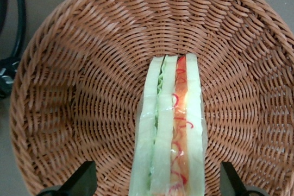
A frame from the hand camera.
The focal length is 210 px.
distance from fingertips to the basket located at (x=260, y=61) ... 152 millimeters.
